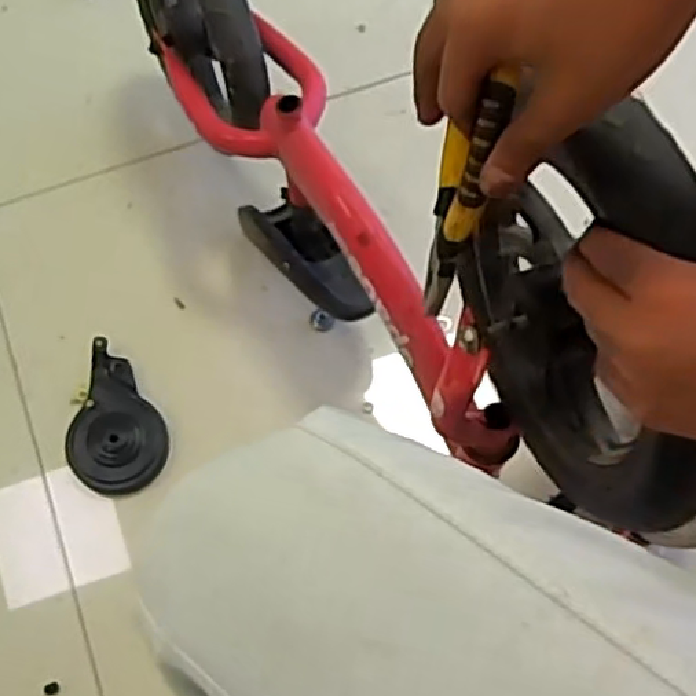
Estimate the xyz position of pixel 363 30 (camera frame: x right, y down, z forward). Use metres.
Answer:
(0.016, -0.390, 1.090)

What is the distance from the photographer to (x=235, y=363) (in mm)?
909

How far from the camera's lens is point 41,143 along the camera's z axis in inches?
39.64

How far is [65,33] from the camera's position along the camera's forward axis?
1069 millimetres

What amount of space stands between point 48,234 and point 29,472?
0.289 metres

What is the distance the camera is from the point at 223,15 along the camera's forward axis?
0.768 m

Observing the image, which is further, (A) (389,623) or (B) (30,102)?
(B) (30,102)

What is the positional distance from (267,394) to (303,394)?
3.9cm

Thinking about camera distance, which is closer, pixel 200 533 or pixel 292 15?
pixel 200 533

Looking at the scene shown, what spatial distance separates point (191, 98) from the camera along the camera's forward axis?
2.673 ft

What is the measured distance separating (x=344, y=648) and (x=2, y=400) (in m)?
0.752

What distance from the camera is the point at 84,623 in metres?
0.781

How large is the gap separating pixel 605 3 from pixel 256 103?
0.547 metres

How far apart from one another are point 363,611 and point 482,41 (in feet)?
0.714

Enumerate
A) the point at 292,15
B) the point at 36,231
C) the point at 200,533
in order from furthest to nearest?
the point at 292,15, the point at 36,231, the point at 200,533

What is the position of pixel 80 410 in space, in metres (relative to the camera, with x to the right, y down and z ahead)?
(-0.287, 0.067, 0.869)

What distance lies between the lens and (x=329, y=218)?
752mm

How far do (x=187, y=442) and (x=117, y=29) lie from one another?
21.25 inches

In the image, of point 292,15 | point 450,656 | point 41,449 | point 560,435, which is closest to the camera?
point 450,656

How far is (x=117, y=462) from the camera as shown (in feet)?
2.738

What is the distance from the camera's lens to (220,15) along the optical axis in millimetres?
769

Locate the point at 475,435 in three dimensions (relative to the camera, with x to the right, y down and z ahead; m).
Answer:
(0.097, 0.069, 0.652)

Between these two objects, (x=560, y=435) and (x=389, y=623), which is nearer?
(x=389, y=623)
